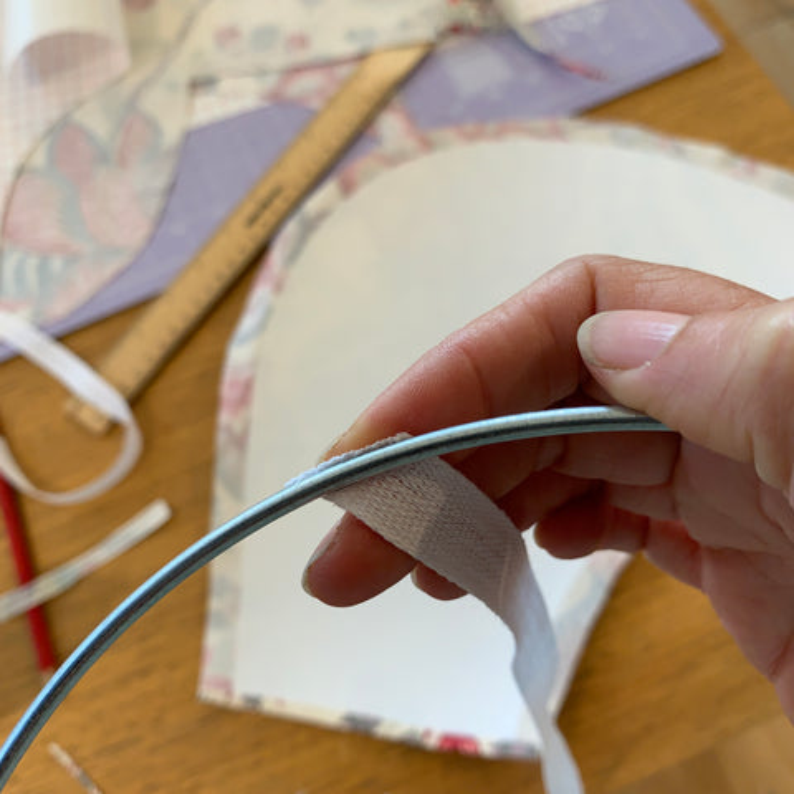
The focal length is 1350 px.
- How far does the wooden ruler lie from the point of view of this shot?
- About 724 millimeters.
